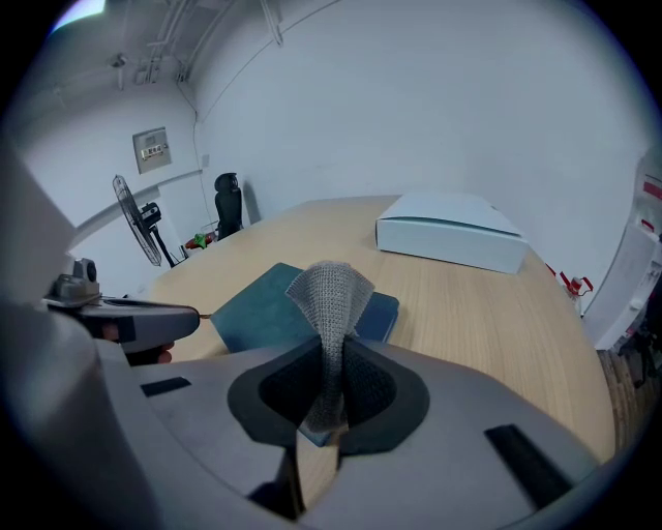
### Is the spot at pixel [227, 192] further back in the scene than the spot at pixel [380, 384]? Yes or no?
yes

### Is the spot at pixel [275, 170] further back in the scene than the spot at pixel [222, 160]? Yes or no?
no

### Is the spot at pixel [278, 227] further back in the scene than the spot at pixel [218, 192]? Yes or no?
no

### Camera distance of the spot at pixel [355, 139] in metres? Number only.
0.737

